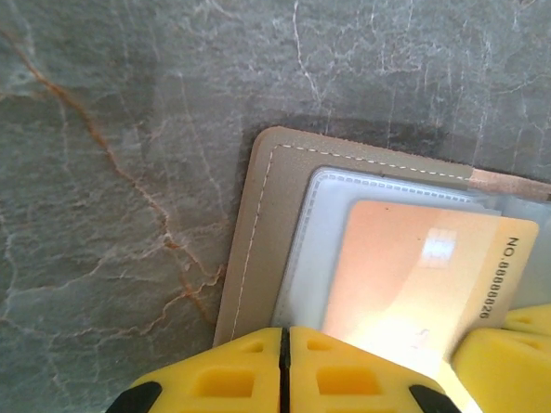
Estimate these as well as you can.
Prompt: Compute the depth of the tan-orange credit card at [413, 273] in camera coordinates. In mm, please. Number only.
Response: 93

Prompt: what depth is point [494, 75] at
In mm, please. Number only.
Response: 105

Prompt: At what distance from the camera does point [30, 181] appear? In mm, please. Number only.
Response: 61

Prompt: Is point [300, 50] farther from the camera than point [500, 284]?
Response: nope

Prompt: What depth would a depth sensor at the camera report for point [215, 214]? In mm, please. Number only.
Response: 78

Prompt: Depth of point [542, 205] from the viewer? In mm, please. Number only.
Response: 101

